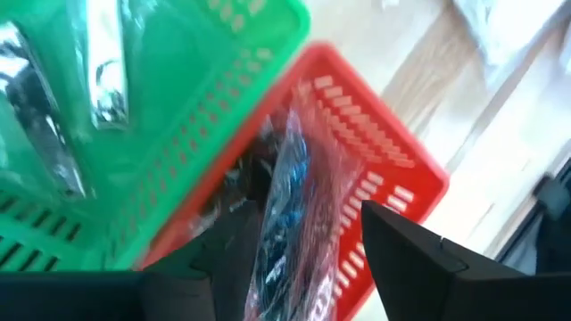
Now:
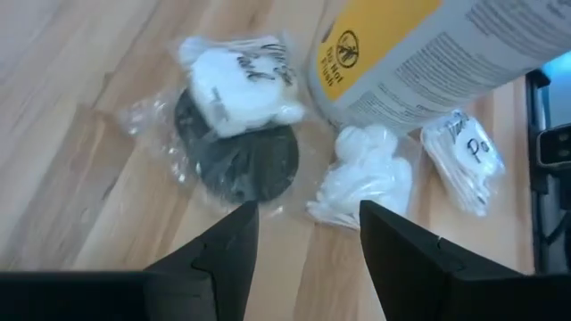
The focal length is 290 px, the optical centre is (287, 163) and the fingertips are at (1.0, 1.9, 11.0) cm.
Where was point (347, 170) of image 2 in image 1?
out of view
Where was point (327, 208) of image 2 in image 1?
out of view
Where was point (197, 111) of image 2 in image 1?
out of view
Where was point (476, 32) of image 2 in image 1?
out of view
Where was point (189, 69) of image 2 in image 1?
out of view
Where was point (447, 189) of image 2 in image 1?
[566, 40]
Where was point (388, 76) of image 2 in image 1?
out of view
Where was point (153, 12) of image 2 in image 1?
out of view
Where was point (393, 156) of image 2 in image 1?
out of view
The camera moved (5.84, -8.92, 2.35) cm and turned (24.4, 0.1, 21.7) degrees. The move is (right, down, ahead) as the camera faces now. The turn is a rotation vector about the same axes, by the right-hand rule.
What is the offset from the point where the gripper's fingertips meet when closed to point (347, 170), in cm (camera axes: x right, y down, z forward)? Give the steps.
In image 1: out of view, so can't triangulate
Depth by eye ~ 19.1 cm
Right of the camera = (x - centre x) * depth / focal length = (347 - 287) * 19.1 / 290 = 4.0 cm
Down from the camera = (y - centre y) * depth / focal length = (170 - 163) * 19.1 / 290 = 0.5 cm
From the fingertips = (right, down, depth) - fingertips = (4.0, 0.5, 19.1) - (1.0, 1.9, 11.0) = (3.0, -1.4, 8.1) cm
Would closing now pinch that exact spot? no
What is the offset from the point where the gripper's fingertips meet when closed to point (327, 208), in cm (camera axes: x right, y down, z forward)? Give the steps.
In image 1: out of view, so can't triangulate
Depth by eye ~ 19.4 cm
Right of the camera = (x - centre x) * depth / focal length = (327 - 287) * 19.4 / 290 = 2.7 cm
Down from the camera = (y - centre y) * depth / focal length = (208 - 163) * 19.4 / 290 = 3.0 cm
From the fingertips = (right, down, depth) - fingertips = (2.7, 3.0, 19.4) - (1.0, 1.9, 11.0) = (1.7, 1.1, 8.4) cm
Would closing now pinch that exact spot? no
